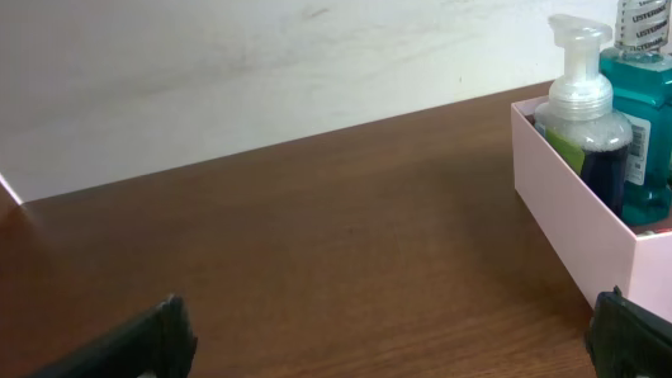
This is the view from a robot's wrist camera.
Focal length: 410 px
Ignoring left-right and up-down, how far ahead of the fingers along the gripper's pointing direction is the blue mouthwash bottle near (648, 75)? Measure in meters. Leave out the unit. 0.208
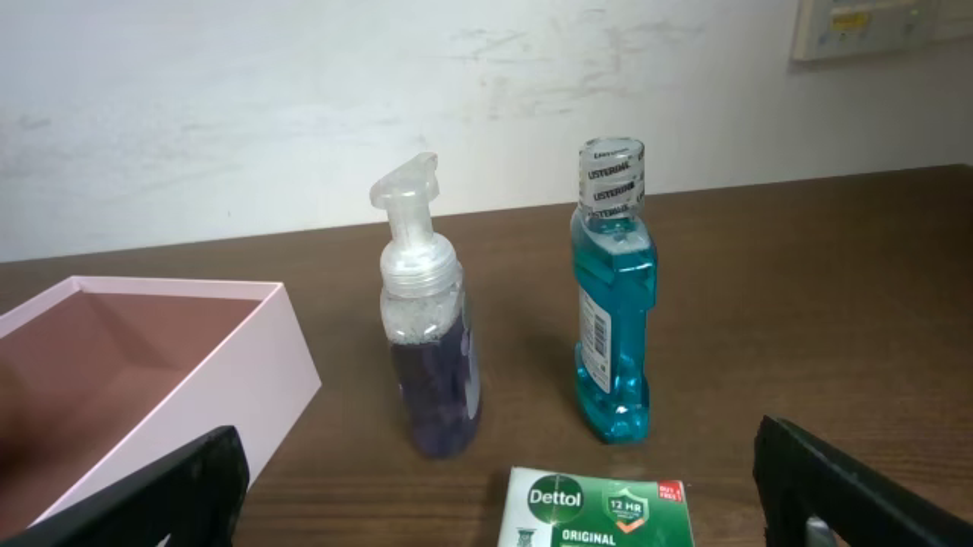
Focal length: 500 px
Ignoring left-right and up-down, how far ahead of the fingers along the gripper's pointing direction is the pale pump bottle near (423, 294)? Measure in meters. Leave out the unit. 0.153
